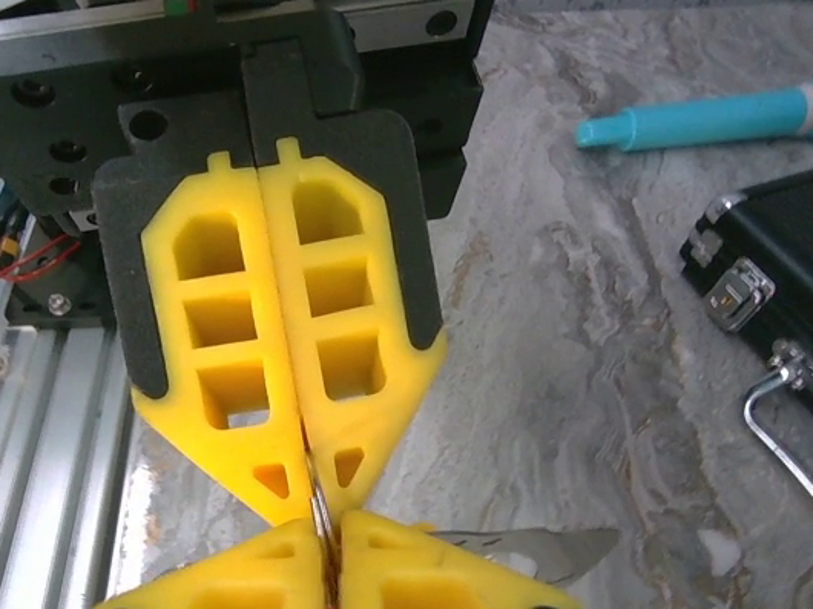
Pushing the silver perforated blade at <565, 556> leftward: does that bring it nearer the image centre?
yes
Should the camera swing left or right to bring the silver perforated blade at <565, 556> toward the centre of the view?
right
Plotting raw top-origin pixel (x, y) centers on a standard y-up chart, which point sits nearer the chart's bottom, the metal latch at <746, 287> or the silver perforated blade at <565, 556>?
the metal latch
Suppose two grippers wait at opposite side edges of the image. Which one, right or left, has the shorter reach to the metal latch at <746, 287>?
right
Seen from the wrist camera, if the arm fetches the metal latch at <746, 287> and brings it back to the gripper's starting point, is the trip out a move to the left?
no
